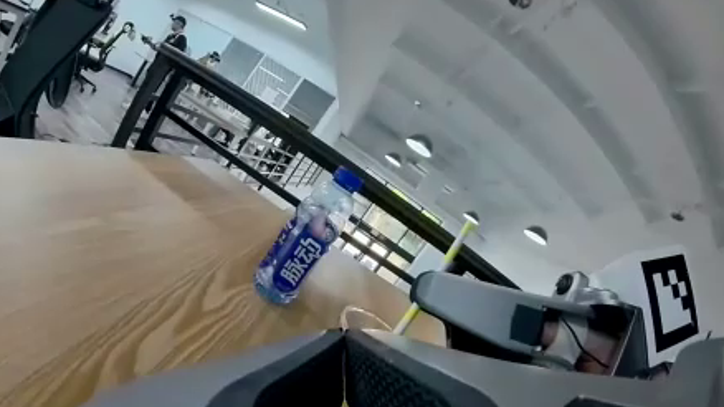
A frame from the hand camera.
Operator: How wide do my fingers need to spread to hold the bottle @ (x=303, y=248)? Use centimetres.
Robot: 6.6 cm
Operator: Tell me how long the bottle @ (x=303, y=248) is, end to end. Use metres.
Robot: 0.212 m
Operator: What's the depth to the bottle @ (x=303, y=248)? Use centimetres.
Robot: 32.4 cm
